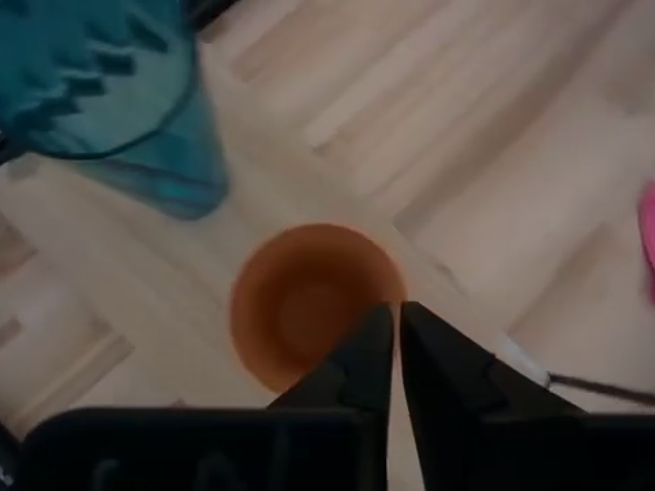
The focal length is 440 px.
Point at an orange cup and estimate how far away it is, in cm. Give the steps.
Position in the image: (318, 274)
Endpoints: (235, 347), (372, 241)
Size in pixels = sqrt((372 - 235)**2 + (347 - 241)**2) = 173 px
Physical size ~ 8.0 cm
Distance = focal length * physical size / size in pixels = 440 * 8.0 / 173 = 20.3 cm
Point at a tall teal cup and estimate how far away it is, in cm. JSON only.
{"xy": [82, 68], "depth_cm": 21.6}
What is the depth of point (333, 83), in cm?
40.7
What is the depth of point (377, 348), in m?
0.079
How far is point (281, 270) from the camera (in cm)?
21.1
